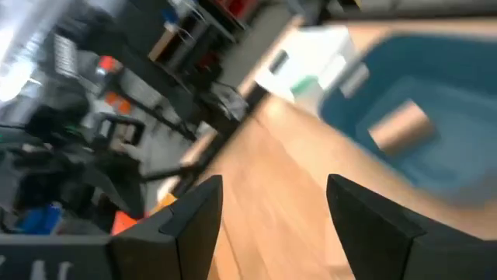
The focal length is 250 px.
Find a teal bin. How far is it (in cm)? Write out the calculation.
Position in the image: (433, 70)
Edge pixels: (408, 34), (408, 180)
Size in pixels = 180 - 34 = 146 px
True size ≈ 17.3 cm
Depth = focal length * true size / size in pixels = 250 * 17.3 / 146 = 29.6 cm
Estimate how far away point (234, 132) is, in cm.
64.8
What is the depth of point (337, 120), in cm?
34.8
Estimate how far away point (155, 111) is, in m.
2.39
